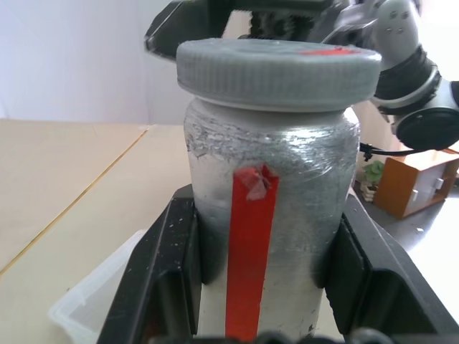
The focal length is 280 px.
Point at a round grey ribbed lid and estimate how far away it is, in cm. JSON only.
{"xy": [267, 74], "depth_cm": 5.4}
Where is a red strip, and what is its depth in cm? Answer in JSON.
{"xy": [255, 185], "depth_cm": 5.9}
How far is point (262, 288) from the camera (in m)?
0.07
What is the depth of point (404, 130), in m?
0.31
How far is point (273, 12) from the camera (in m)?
0.15
